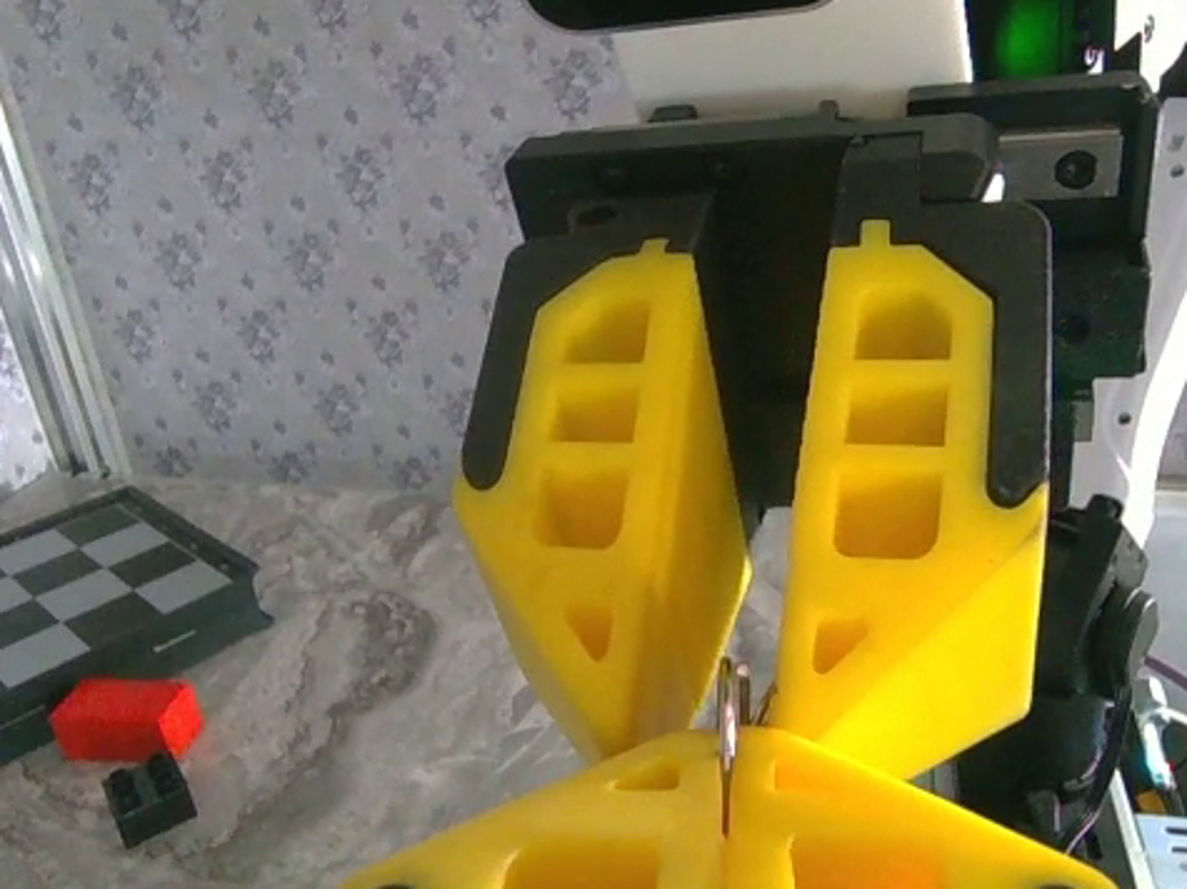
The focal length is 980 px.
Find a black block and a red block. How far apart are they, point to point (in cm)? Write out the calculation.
Black block: at (146, 800), depth ≈ 45.3 cm
Red block: at (126, 715), depth ≈ 48.9 cm
Offset in the image plane ≈ 4.2 cm
Depth offset = 48.9 − 45.3 = 3.6 cm
Distance = √(offset in the image plane² + depth offset²) = √(4.2² + 3.6²) = 5.5 cm
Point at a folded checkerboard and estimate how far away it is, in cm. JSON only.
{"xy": [43, 593], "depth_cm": 57.1}
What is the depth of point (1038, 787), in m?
0.435
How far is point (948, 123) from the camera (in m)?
0.131
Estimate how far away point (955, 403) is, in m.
0.105
